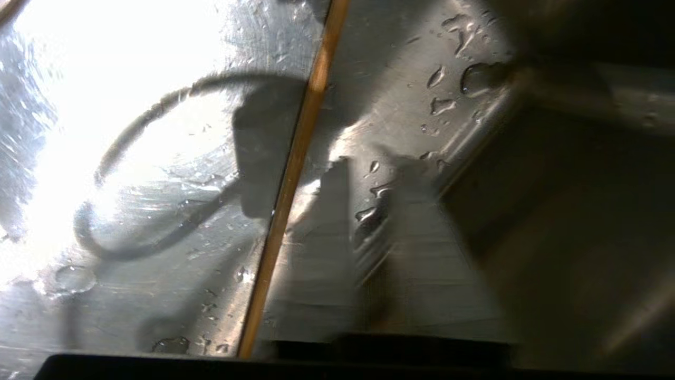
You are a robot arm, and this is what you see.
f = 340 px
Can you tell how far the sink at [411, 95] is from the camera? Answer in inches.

6.4 in

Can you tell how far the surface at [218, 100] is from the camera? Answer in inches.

5.6 in

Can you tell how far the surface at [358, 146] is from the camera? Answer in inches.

6.6 in

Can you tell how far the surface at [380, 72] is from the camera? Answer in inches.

6.1 in

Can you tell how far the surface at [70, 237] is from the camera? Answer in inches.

6.0 in

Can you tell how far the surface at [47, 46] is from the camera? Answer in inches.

4.8 in

